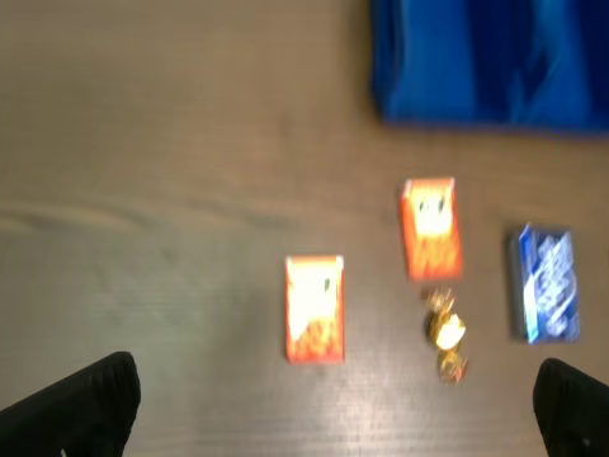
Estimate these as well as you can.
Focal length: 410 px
Compare the blue pack at (546,287) and the orange box at (315,273): which is nearer the fingertips?
The orange box.
